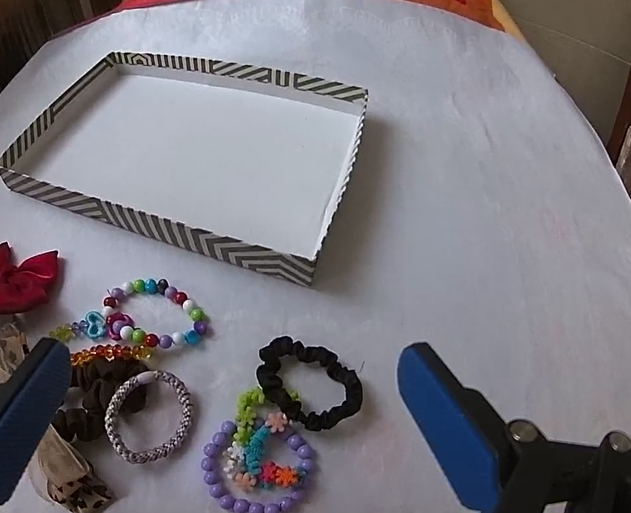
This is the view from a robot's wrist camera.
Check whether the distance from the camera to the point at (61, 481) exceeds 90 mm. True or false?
true
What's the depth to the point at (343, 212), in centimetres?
~34.1 cm
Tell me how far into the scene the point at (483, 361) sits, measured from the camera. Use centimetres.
~27.8 cm
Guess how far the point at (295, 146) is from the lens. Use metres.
~0.382 m
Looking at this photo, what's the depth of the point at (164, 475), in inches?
~8.3 in
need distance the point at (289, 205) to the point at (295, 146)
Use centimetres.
~7.8 cm
